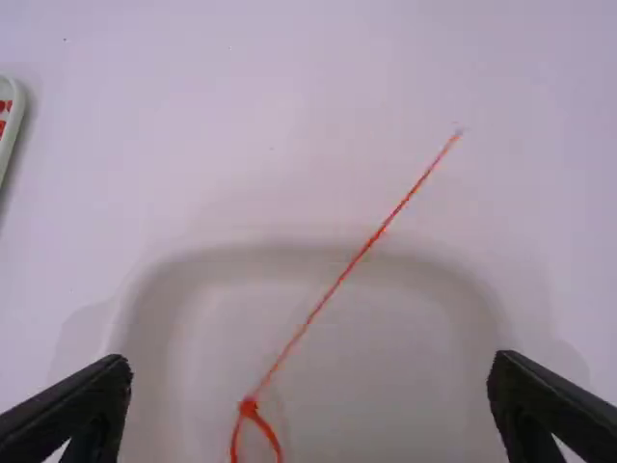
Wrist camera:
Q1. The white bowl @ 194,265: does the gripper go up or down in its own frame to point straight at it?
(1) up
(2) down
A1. 2

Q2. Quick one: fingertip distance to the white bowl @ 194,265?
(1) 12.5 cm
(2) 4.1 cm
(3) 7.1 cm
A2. 1

